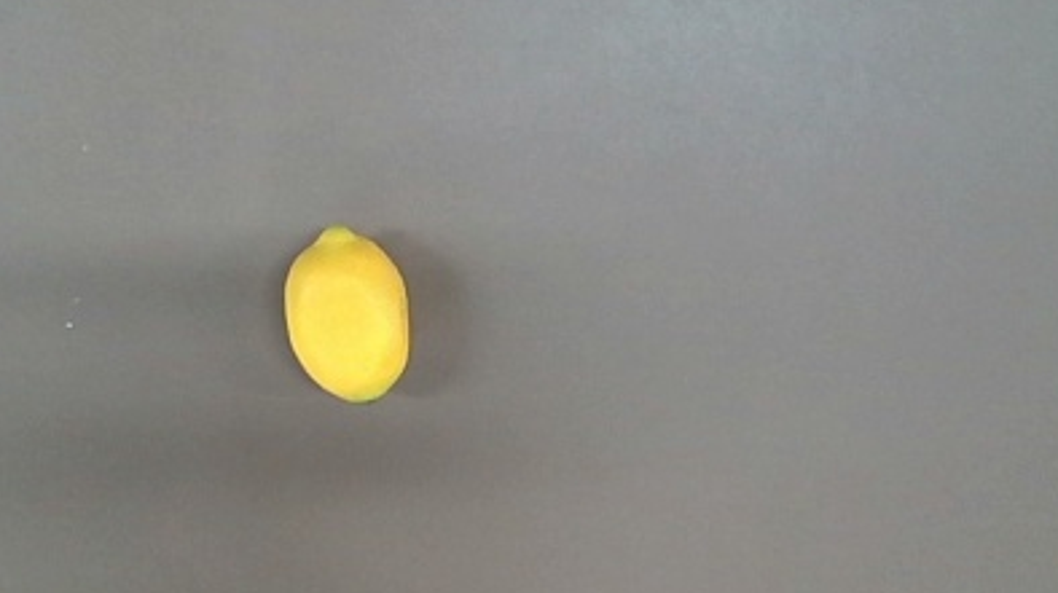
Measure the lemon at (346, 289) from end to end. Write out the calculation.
Real span ≈ 8.8 cm
Edge pixels: (346, 226), (346, 398)
Apparent span = 398 − 226 = 172 px
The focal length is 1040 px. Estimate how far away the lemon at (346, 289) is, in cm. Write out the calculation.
Distance from the camera = focal length × real span ÷ apparent span = 1040 × 8.8 ÷ 172 = 53.2 cm
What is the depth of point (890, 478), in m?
0.58
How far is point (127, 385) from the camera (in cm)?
58.3
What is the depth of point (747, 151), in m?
0.54
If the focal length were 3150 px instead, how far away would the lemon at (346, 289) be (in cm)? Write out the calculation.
Distance from the camera = focal length × real span ÷ apparent span = 3150 × 8.8 ÷ 172 = 161.2 cm
